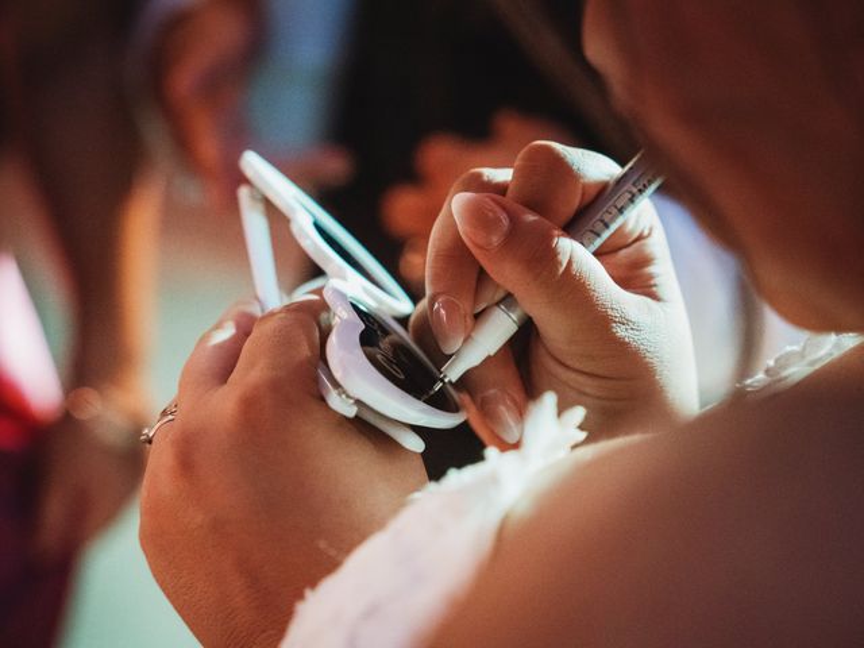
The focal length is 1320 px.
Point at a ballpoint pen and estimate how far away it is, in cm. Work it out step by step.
Pixel: (583, 234)
Edges: (427, 396), (648, 169)
Size in the image = √((648 - 427)² + (396 - 169)²) = 317 px
Real size ≈ 9.5 cm
Depth = focal length · real size / size in the image = 1320 · 9.5 / 317 = 39.6 cm
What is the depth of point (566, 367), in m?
0.425
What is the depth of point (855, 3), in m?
0.292
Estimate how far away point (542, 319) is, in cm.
40.8
